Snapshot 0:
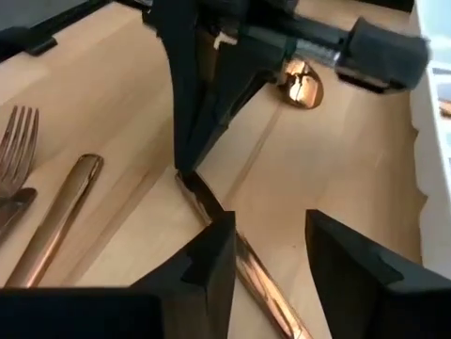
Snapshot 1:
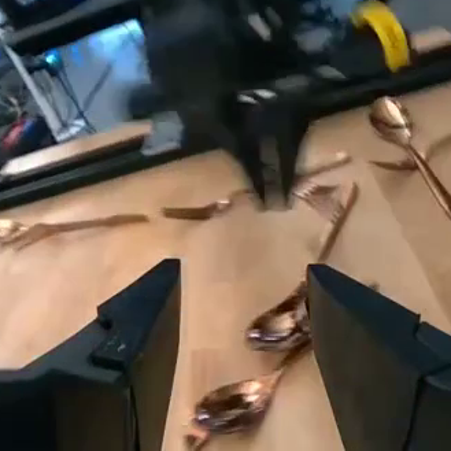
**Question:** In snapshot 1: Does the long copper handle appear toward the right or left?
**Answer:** Right.

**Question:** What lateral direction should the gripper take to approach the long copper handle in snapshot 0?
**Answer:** Left.

